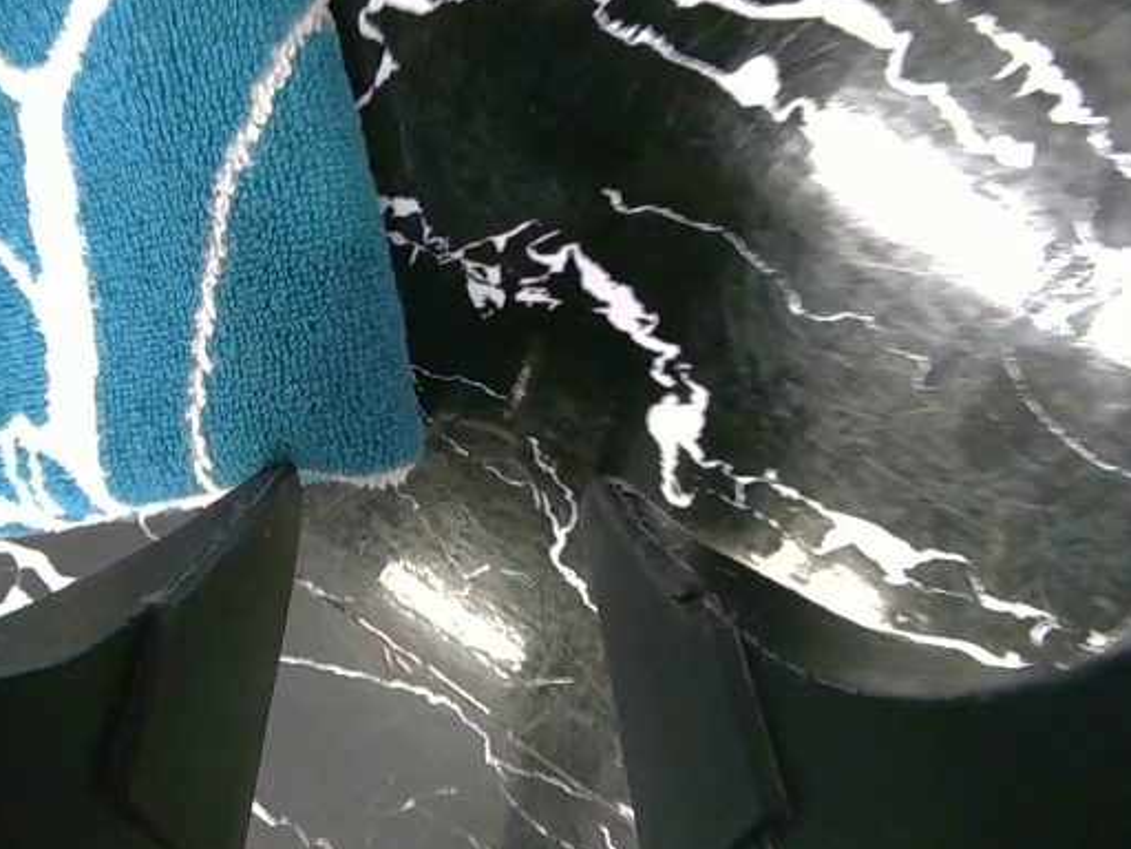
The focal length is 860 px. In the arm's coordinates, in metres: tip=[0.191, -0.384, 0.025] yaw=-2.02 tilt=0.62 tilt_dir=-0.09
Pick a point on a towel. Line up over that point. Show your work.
Towel: at (69, 266)
Spot straight below the gripper: (463, 466)
Error right in the picture: about -0.062 m
Error up in the picture: about 0.038 m
Picture right, in the arm's axes = (cos(yaw), sin(yaw)) = (cos(-2.02), sin(-2.02)) = (-0.434, -0.901)
Picture up, in the arm's axes = (-sin(yaw), cos(yaw)) = (0.901, -0.434)
Move = error right * picture right + error up * picture up = -0.062 * (-0.434, -0.901) + 0.038 * (0.901, -0.434) = (0.061, 0.039) m
Target = tip + move = (0.191, -0.384) + (0.061, 0.039) = (0.252, -0.345) m
Length of the move = sqrt(0.061^2 + 0.039^2) = 0.072 m
Lined up before moving (within 0.02 m)? 0.072 >= 0.02, so no
